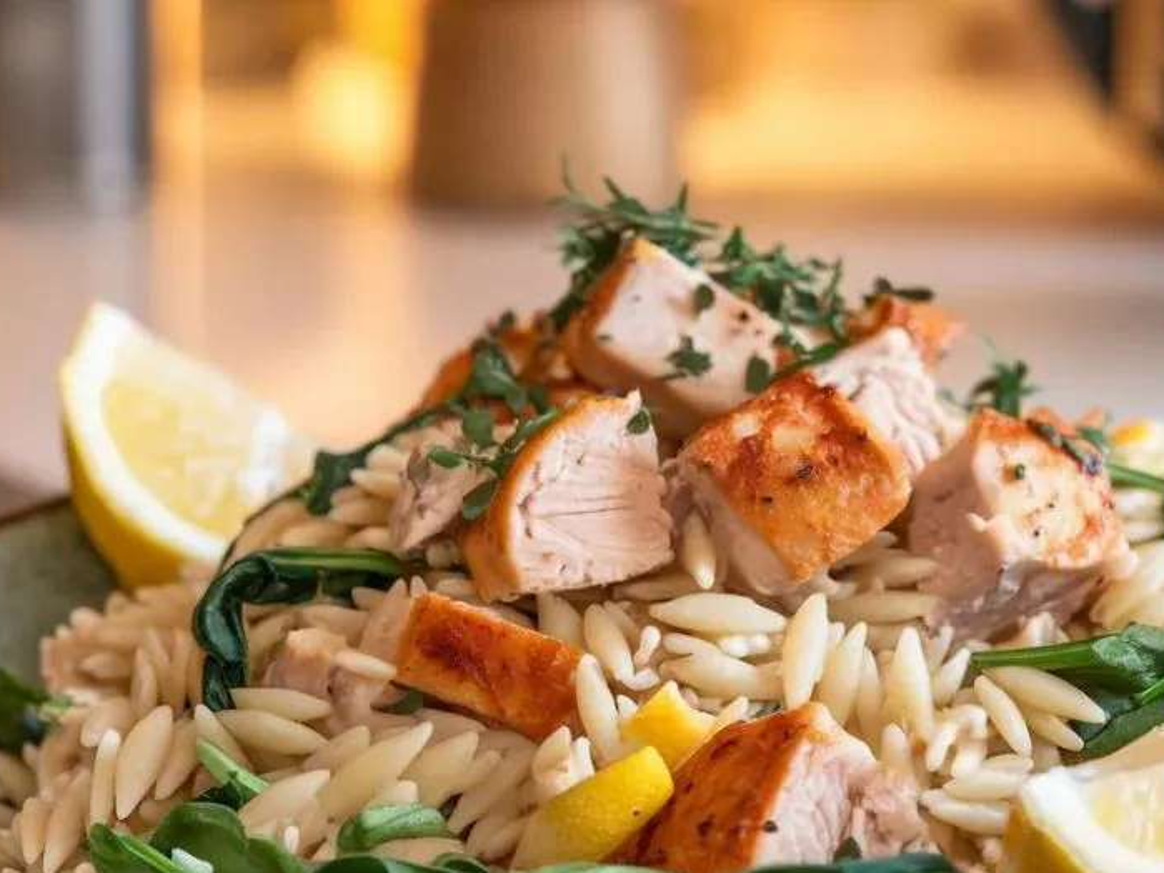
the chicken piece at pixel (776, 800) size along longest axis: 4.1 cm.
